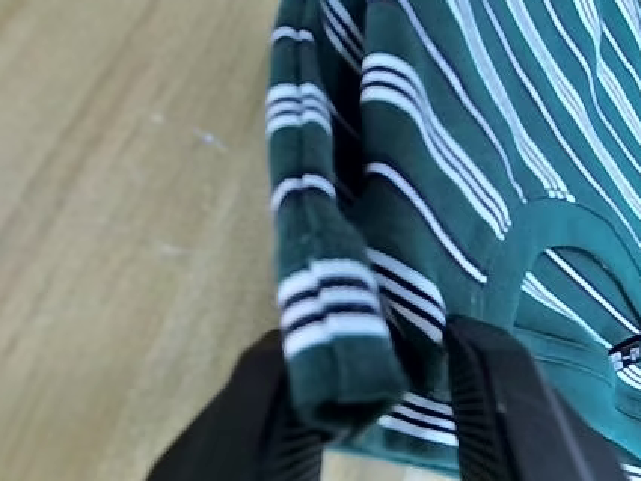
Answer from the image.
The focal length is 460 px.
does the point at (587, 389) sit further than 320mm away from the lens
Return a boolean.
false
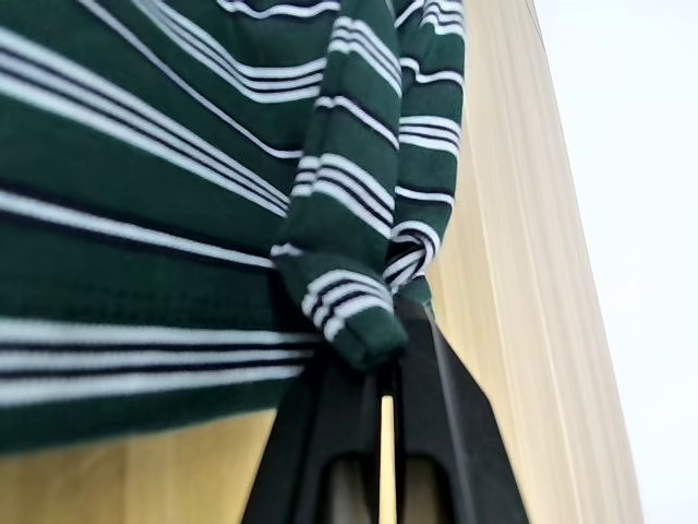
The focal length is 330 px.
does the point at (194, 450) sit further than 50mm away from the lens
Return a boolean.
true
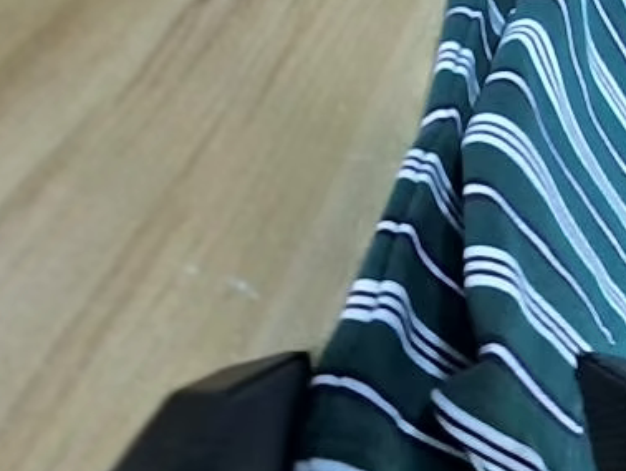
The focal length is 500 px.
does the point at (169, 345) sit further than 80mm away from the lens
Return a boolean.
true
